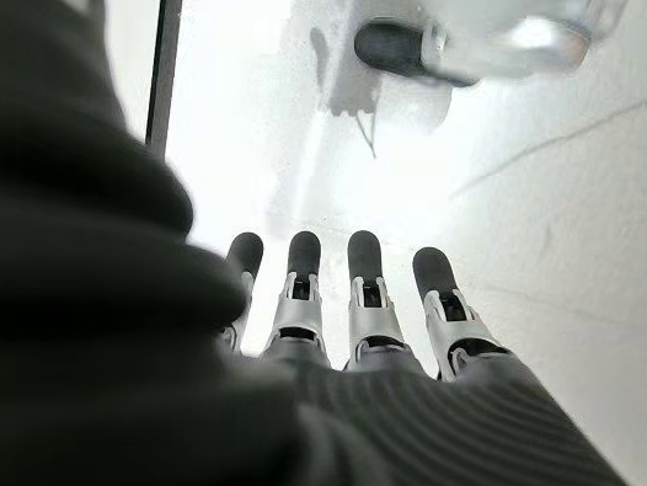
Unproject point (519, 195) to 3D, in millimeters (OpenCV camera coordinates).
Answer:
(289, -71, 563)

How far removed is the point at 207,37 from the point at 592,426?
87.9cm

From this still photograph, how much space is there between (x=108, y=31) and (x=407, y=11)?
39.4 centimetres

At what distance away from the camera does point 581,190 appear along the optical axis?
21.54 inches

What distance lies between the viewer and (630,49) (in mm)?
494

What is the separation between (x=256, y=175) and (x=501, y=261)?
41.3 centimetres

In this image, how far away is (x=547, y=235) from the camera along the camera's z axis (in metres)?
0.570

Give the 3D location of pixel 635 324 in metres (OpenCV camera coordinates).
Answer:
(0.466, 0.122, 0.579)

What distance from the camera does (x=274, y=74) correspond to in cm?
56.2

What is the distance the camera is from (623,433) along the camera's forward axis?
62.3 cm

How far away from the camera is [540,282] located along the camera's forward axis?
58.9cm

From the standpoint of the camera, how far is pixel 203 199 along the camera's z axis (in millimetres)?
627

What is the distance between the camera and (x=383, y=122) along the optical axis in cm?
56.4

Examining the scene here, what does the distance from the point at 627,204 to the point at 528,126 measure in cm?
17.7

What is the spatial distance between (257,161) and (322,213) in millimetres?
138

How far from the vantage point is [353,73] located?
0.550m

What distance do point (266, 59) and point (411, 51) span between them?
0.715 ft

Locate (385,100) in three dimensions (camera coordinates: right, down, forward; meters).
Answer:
(0.092, -0.214, 0.555)
